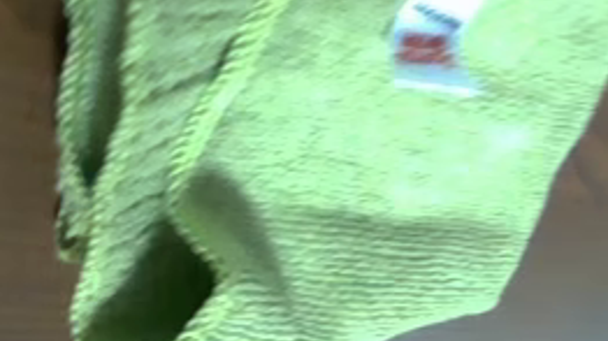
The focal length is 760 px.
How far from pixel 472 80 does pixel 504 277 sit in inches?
3.14

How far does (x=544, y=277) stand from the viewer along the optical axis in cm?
37.6

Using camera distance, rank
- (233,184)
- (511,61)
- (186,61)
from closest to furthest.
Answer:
(186,61) < (233,184) < (511,61)

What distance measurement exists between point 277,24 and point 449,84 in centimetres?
5.5

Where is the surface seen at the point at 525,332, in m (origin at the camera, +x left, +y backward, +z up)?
(-0.110, -0.394, -0.080)

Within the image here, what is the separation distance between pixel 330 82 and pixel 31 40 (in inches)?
2.34

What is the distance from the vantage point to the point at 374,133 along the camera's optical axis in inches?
6.74

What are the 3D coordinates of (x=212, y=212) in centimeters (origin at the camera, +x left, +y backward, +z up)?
(1.9, -15.5, -0.8)

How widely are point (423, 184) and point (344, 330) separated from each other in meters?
0.041

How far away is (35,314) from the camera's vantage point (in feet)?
0.578

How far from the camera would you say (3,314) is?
170mm

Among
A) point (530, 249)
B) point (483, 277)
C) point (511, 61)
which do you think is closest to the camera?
point (511, 61)

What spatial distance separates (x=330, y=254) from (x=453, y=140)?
0.135ft

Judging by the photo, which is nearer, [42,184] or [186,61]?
[186,61]

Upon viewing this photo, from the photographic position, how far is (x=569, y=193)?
34.8 centimetres

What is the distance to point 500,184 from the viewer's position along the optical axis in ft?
0.689

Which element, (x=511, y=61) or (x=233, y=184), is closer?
(x=233, y=184)

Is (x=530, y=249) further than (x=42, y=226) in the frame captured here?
Yes

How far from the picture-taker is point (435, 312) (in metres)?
0.208

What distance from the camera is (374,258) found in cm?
19.0

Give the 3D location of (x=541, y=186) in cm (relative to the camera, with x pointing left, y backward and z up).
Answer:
(-6.8, -22.3, -0.4)

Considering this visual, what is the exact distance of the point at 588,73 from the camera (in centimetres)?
20.2
